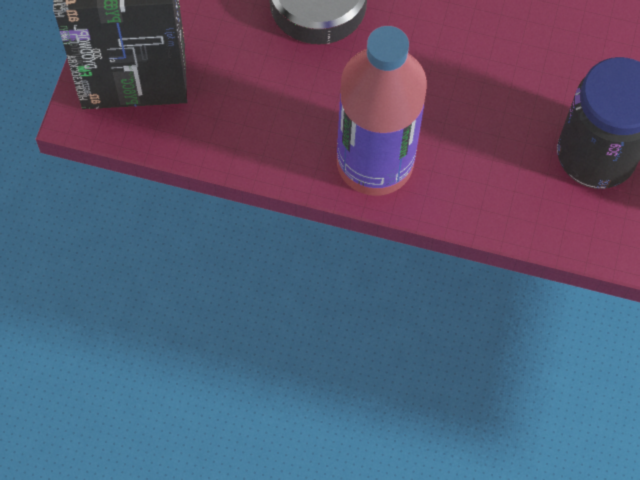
The distance separating the bottle at pixel (380, 114) and the jar at pixel (603, 125) is roughly 0.18 m.
Measured from the camera, the box at pixel (124, 51) is 1.16 m away.
From the viewpoint of this photo, the jar at pixel (603, 125) is 1.13 m away.
The bottle at pixel (380, 114) has a depth from the camera of 1.09 m.
The Euclidean distance from the box at pixel (124, 51) to pixel (288, 7) measures 0.16 m.
In this image, pixel (510, 470) is behind pixel (122, 40) by roughly 0.65 m.
